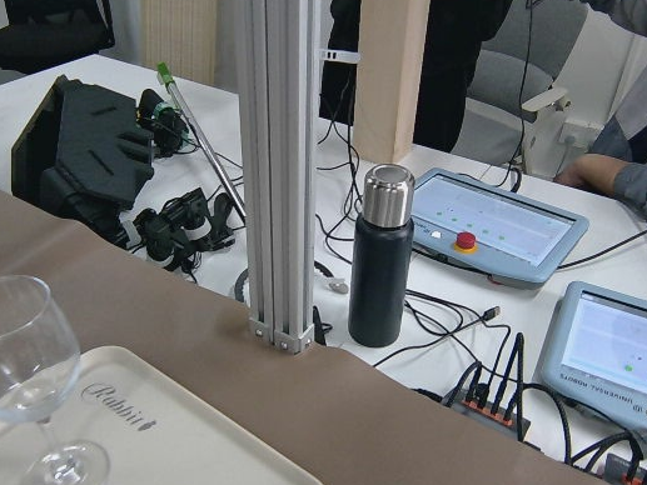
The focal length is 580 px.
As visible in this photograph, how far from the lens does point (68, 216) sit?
86.7cm

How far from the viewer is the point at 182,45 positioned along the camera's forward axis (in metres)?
2.726

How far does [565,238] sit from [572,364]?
27.1 centimetres

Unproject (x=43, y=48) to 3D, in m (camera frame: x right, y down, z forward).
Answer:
(-1.281, -0.890, 2.621)

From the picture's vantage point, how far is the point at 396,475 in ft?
1.665

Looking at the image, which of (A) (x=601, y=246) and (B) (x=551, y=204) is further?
(B) (x=551, y=204)

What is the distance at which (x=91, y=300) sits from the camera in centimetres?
67.9

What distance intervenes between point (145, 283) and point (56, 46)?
7.859 ft

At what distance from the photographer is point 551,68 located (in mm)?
1987

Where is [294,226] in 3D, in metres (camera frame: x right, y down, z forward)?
(-0.026, -0.014, 0.521)

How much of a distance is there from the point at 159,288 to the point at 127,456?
0.230m

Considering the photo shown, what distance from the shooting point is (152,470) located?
1.652 ft

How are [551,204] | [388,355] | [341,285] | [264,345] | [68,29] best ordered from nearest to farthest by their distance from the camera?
[264,345] < [388,355] < [341,285] < [551,204] < [68,29]

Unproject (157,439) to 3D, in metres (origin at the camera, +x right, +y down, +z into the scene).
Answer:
(-0.152, 0.180, 0.529)

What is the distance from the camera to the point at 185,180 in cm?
111.1

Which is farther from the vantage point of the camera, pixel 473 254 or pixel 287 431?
pixel 473 254

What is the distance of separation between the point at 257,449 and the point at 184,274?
415mm

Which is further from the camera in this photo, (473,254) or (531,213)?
(531,213)

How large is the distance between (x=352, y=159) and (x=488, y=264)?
424 millimetres

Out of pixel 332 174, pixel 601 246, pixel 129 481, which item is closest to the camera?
pixel 129 481

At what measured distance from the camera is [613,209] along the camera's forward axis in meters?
1.058

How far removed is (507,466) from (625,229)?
0.646m

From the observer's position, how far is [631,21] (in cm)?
128.5
